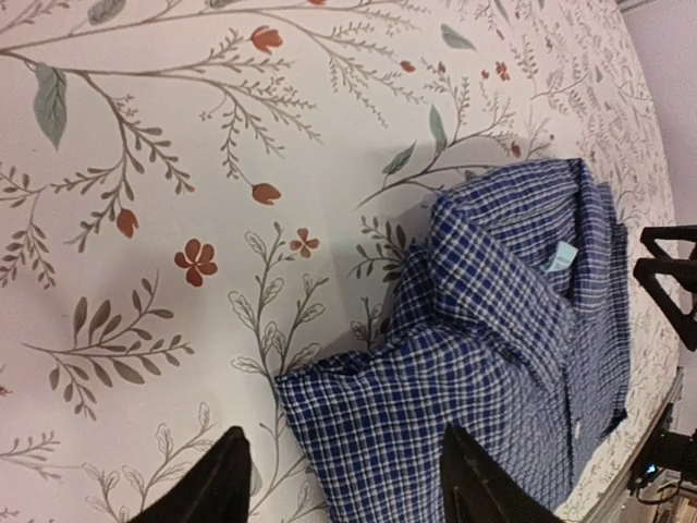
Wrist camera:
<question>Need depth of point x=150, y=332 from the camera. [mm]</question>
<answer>125 millimeters</answer>
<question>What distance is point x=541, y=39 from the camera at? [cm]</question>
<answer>26.4 centimeters</answer>
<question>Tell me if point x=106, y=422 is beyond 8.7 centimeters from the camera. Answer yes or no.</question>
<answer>yes</answer>
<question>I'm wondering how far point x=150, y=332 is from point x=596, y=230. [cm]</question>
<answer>25.2 centimeters</answer>
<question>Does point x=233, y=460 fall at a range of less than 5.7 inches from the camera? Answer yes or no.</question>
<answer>yes</answer>
